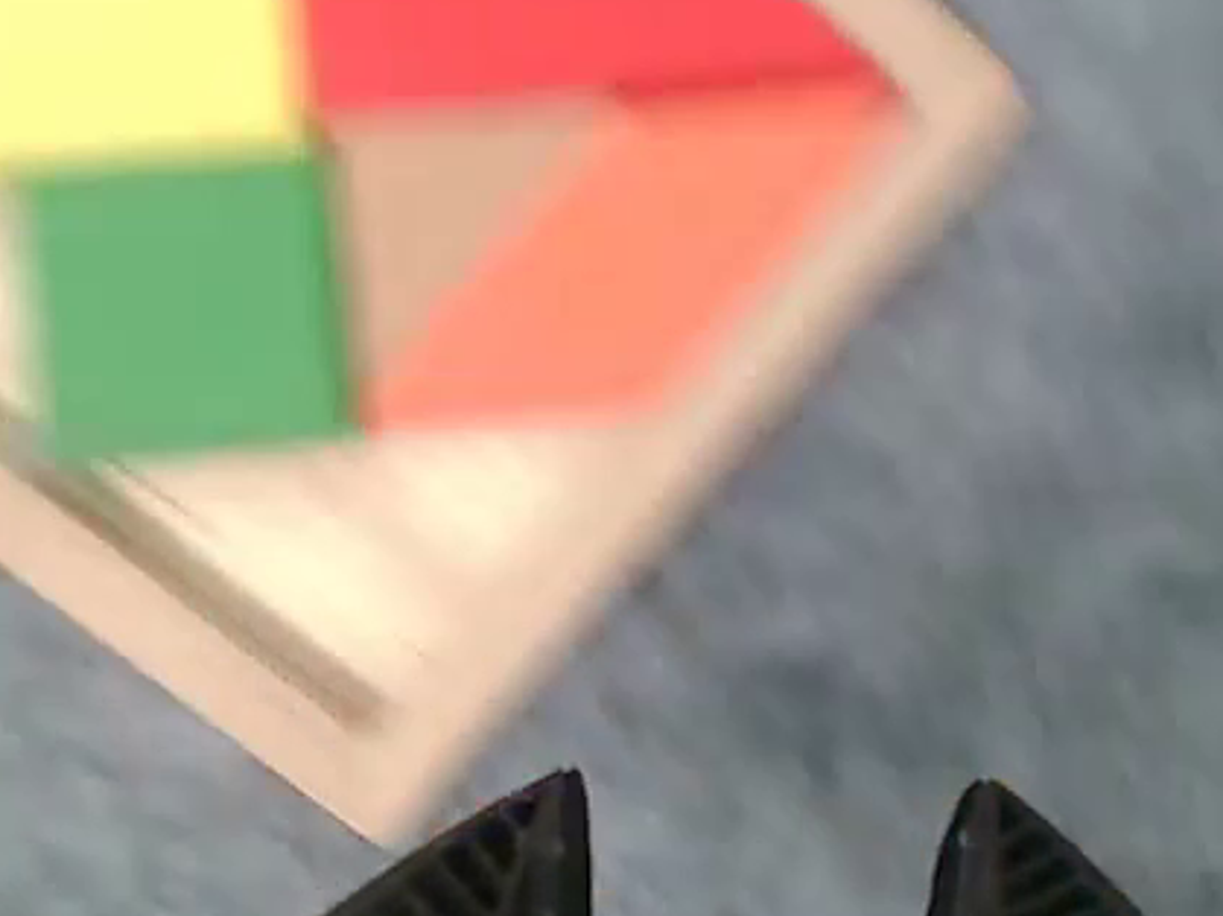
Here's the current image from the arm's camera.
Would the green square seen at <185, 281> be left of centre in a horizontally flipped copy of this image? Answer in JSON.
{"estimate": "no"}
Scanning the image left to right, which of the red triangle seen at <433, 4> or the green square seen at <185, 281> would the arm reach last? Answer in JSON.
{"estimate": "the red triangle"}
